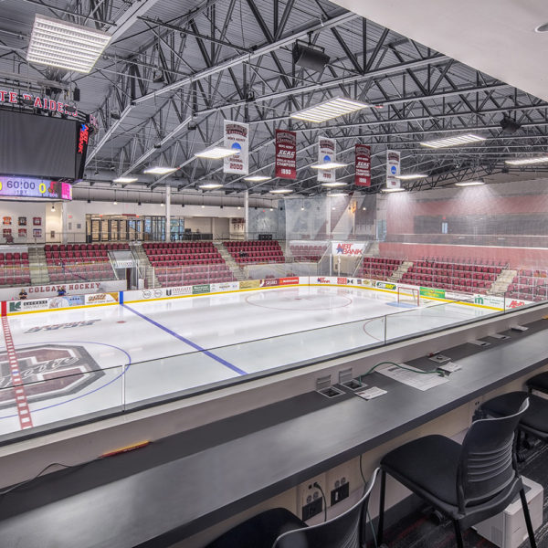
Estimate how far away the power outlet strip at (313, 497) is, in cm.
257.4
